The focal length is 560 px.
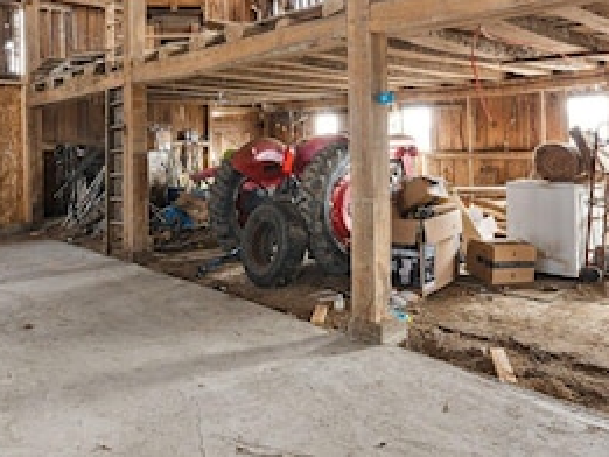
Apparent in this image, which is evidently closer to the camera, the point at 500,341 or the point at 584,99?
the point at 500,341

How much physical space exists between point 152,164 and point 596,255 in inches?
310

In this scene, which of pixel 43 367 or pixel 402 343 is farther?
pixel 402 343

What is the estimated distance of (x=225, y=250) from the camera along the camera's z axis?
7.95 meters

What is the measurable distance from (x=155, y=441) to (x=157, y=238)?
6480mm

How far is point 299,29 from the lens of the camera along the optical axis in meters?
5.28

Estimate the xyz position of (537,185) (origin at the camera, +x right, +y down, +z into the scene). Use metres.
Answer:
(2.71, -0.56, 7.11)

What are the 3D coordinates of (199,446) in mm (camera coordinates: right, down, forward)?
(-576, 1120, 2987)

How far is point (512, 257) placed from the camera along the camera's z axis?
21.9 ft

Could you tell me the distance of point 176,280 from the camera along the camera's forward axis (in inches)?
265

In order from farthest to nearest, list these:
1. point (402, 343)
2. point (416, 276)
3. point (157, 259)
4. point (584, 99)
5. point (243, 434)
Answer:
point (584, 99) > point (157, 259) > point (416, 276) > point (402, 343) > point (243, 434)

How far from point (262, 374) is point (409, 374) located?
101 cm

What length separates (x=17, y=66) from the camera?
10.6m

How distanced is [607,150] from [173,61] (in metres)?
5.37

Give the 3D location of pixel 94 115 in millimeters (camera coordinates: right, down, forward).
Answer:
(-4757, -2545, 11851)

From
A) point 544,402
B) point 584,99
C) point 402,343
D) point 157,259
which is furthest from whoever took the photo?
point 584,99

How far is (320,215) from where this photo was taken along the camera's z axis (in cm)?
627

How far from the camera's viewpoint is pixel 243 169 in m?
7.06

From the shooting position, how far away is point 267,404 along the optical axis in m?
3.52

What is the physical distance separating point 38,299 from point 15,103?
6373 millimetres

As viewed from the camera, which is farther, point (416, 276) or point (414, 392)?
point (416, 276)

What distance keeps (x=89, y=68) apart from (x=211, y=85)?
2.17m

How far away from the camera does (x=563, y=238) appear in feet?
22.9
